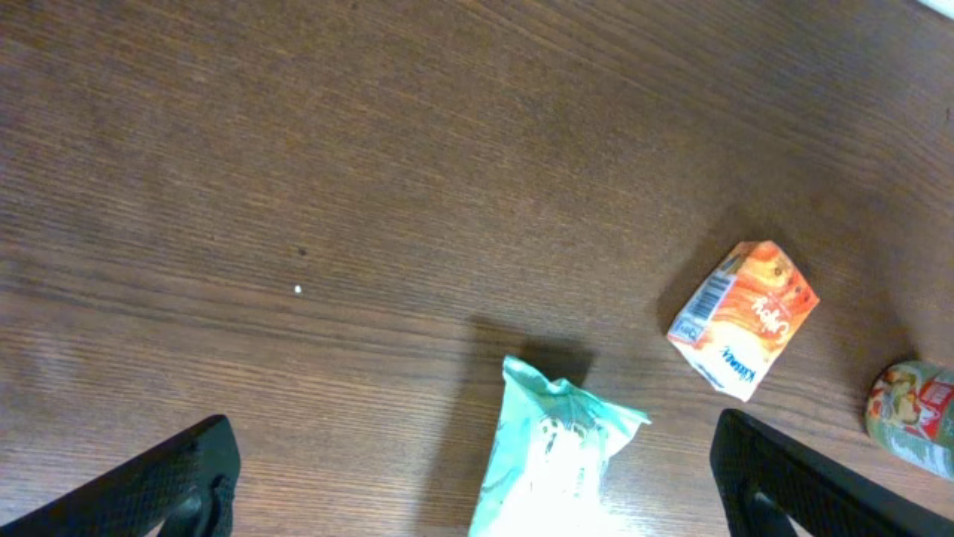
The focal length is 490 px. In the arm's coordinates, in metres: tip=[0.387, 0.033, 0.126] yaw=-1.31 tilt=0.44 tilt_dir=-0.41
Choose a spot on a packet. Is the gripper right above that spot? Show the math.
Packet: pixel (747, 311)
Where the gripper would land: (392, 307)
Error right in the image ≈ 0.185 m
Error up in the image ≈ -0.006 m
Image right, in the arm's axes = (cos(yaw), sin(yaw)) = (cos(-1.31), sin(-1.31)) = (0.258, -0.966)
Image up, in the arm's axes = (-sin(yaw), cos(yaw)) = (0.966, 0.258)
Move = error right * image right + error up * image up = 0.185 * (0.258, -0.966) + (-0.006) * (0.966, 0.258) = (0.042, -0.180) m
New position = tip + move = (0.387, 0.033) + (0.042, -0.180) = (0.429, -0.147) m
Length of the move = sqrt(0.042^2 + (-0.180)^2) = 0.185 m
Lined up (within 0.02 m)? 0.185 >= 0.02, so no
